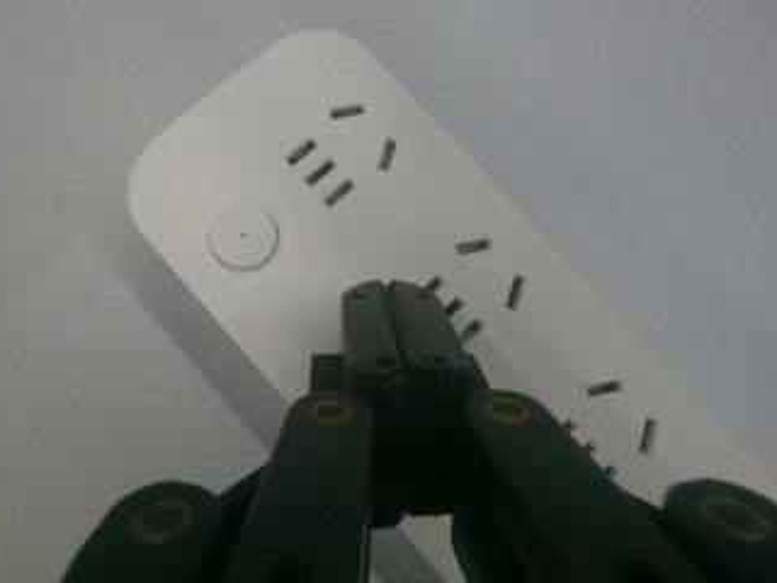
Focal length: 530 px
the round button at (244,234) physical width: 1.5 centimeters
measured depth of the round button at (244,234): 11.5 centimeters
